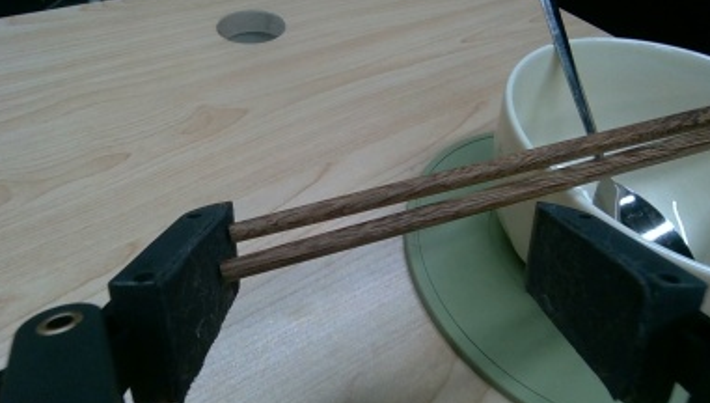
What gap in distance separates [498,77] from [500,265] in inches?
6.13

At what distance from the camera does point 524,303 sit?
0.538 feet

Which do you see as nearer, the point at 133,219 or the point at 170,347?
the point at 170,347

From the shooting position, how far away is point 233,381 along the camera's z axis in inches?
5.49

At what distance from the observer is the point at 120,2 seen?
11.99 inches

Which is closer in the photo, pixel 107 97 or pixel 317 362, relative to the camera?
pixel 317 362

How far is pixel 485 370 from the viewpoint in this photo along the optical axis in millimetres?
146

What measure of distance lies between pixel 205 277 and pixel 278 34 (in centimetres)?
25.0

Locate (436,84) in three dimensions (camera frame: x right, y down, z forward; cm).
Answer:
(5.3, -7.6, 26.6)

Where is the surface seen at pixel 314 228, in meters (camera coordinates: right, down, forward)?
(-0.019, 0.012, 0.185)

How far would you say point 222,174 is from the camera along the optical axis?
0.201 m

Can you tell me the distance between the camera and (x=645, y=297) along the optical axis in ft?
0.211

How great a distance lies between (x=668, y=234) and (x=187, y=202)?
199mm

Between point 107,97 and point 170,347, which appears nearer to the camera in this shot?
point 170,347

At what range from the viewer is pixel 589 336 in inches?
3.04

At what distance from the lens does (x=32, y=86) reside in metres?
0.233

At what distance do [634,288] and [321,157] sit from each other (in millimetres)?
165

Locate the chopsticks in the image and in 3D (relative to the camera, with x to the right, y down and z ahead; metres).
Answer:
(470,178), at (0.026, -0.005, 0.091)
